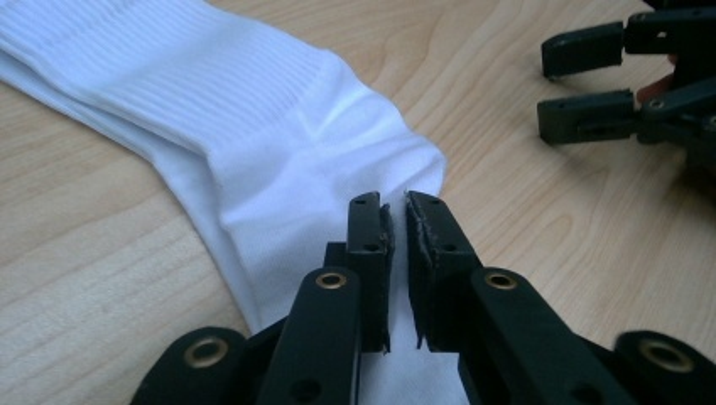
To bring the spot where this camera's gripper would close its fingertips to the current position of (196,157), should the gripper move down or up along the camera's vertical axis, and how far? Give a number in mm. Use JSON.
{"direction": "up", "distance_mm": 22}

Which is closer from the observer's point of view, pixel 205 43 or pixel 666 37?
pixel 205 43

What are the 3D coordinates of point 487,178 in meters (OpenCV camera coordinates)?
(0.060, -0.012, 0.172)

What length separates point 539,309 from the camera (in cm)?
6.2

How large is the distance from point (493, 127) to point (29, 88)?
0.649 feet

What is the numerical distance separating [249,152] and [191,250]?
0.040 metres

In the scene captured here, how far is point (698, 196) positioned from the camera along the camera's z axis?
8.15 inches

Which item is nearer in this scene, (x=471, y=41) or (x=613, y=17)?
(x=471, y=41)

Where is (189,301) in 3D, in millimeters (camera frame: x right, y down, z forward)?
(-53, 31, 114)

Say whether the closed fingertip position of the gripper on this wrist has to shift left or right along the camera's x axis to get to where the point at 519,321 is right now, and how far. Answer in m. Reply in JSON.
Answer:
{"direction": "right", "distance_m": 0.016}

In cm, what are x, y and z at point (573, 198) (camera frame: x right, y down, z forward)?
(10.6, -0.2, 18.0)

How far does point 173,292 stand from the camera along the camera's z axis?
11.4 centimetres

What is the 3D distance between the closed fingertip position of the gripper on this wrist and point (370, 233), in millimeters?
30

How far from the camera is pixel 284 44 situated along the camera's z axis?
14.8cm

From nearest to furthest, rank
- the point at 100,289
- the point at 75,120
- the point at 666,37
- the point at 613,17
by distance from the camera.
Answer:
the point at 100,289
the point at 75,120
the point at 666,37
the point at 613,17

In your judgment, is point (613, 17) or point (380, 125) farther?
point (613, 17)

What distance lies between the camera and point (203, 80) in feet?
0.442

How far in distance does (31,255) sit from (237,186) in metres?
0.066

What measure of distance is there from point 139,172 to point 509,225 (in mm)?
149

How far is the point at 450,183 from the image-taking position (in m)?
0.165

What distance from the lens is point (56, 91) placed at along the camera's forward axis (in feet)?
0.428

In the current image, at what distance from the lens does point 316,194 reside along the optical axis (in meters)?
0.122

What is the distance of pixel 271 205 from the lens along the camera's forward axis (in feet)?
0.370

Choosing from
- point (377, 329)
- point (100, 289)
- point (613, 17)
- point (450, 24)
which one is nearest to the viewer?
point (377, 329)

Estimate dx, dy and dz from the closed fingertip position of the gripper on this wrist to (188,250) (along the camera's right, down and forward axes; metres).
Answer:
(-0.066, 0.008, 0.008)

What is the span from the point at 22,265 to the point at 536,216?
19.1 centimetres
